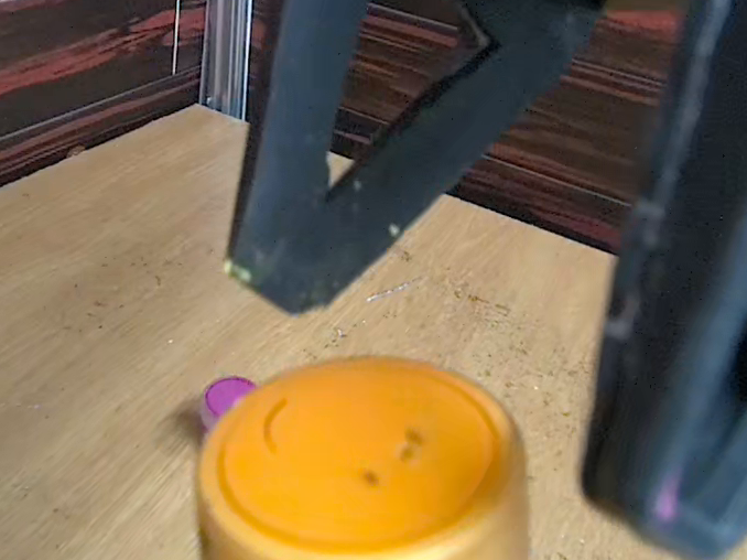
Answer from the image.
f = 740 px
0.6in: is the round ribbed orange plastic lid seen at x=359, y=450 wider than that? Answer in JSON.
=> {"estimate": true}
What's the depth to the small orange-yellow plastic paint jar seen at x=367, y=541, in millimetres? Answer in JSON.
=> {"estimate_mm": 64}
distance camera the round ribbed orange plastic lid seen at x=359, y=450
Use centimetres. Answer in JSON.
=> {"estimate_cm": 7.3}
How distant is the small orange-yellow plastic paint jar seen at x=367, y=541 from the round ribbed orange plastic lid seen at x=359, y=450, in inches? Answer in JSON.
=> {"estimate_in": 0.4}
